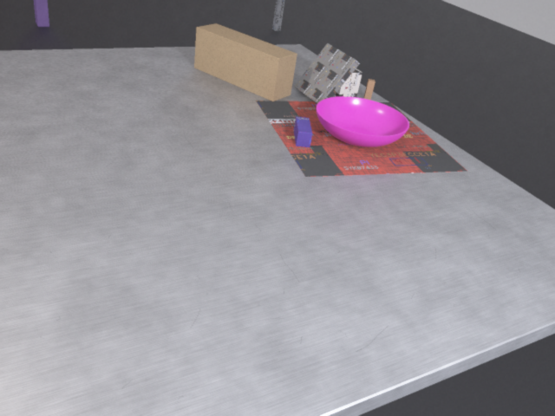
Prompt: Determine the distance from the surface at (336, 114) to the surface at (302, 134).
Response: Roughly 0.16 metres

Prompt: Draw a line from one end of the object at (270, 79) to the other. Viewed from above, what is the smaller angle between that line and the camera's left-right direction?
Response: Roughly 37 degrees

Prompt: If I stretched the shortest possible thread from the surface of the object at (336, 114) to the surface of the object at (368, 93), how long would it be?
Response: Roughly 0.12 metres

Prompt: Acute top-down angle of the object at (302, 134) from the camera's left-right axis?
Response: Roughly 88 degrees

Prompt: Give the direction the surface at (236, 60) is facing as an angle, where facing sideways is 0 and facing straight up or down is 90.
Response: Roughly 0 degrees

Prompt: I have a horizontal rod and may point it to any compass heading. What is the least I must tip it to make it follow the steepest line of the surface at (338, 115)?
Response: Roughly 38 degrees

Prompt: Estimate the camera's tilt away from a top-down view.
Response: Roughly 57 degrees

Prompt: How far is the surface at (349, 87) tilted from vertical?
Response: Roughly 0 degrees

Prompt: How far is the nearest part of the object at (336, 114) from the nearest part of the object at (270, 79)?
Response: Roughly 0.13 metres

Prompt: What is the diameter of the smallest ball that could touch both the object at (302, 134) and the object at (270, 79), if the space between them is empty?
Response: Roughly 0.15 metres

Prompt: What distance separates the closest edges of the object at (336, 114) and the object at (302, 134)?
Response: Roughly 0.02 metres

